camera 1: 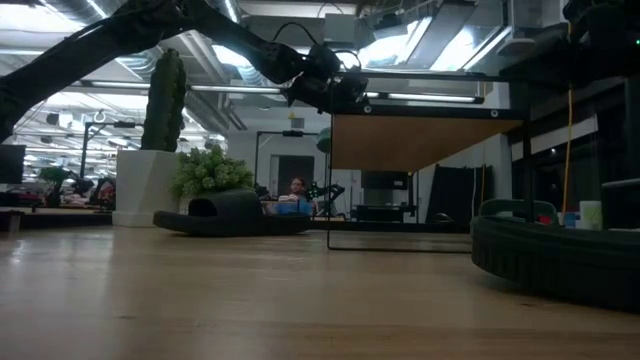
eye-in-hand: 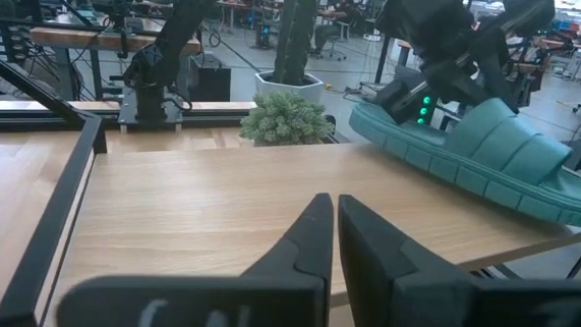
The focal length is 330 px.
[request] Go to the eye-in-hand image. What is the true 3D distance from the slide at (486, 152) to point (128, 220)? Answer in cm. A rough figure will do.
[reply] 29
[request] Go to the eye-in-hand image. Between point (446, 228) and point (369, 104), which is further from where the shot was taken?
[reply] point (369, 104)
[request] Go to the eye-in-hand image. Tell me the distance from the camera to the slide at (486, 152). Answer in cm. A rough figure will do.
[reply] 28
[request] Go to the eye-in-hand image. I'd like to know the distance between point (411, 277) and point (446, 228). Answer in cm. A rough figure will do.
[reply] 23
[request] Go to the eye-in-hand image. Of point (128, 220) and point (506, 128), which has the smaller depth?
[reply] point (128, 220)
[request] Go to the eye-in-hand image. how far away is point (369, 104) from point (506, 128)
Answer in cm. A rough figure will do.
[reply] 15
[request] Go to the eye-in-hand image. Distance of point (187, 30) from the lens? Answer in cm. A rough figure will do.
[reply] 63
